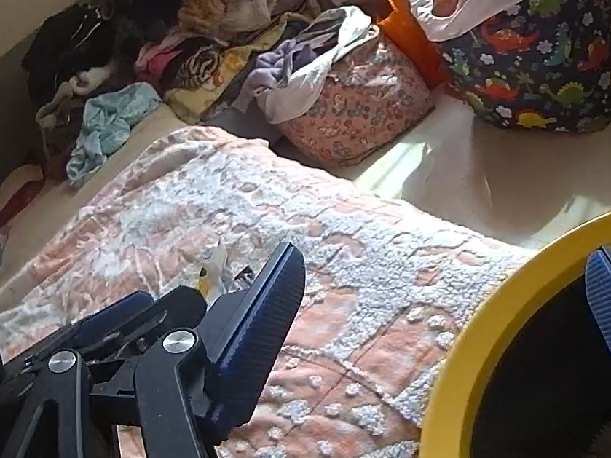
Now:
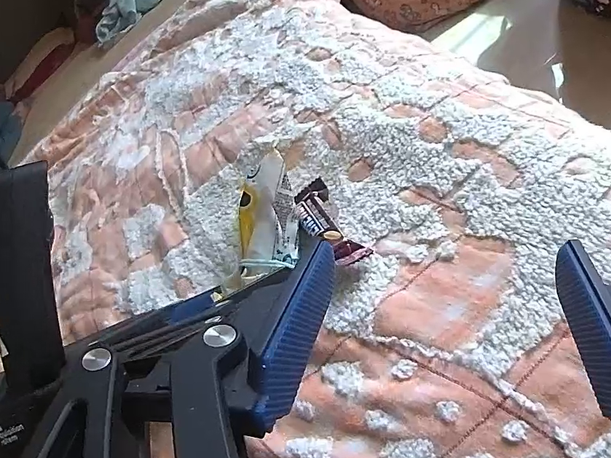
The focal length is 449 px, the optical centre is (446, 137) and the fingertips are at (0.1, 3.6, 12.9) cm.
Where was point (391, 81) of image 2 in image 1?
[294, 202]
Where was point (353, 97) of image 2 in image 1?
[269, 214]
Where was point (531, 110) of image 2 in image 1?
[381, 210]
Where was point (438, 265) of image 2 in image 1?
[315, 305]
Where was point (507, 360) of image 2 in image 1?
[349, 350]
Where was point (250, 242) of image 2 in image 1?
[206, 296]
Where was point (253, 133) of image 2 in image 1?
[206, 242]
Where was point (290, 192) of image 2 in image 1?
[231, 272]
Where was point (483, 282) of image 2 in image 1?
[340, 311]
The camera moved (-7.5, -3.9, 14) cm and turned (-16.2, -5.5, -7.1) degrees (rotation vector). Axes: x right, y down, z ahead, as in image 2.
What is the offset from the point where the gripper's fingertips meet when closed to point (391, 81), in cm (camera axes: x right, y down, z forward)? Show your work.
Match in image 1: (294, 202)
Lens distortion: too large to triangulate
Depth ≈ 31.7 cm
Right of the camera = (x - centre x) * depth / focal length = (391 - 446) * 31.7 / 449 = -3.9 cm
Down from the camera = (y - centre y) * depth / focal length = (81 - 137) * 31.7 / 449 = -4.0 cm
From the fingertips = (right, down, depth) - fingertips = (-3.9, -4.0, 31.7) - (0.1, 3.6, 12.9) = (-4.0, -7.6, 18.8) cm
Is that point where the fingertips would close? no
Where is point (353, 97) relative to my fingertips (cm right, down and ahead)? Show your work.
Match in image 1: (269, 214)
Lens distortion: too large to triangulate
Depth ≈ 30.9 cm
Right of the camera = (x - centre x) * depth / focal length = (353 - 446) * 30.9 / 449 = -6.4 cm
Down from the camera = (y - centre y) * depth / focal length = (97 - 137) * 30.9 / 449 = -2.8 cm
From the fingertips = (right, down, depth) - fingertips = (-6.4, -2.8, 30.9) - (0.1, 3.6, 12.9) = (-6.5, -6.4, 18.0) cm
Is that point where the fingertips would close? no
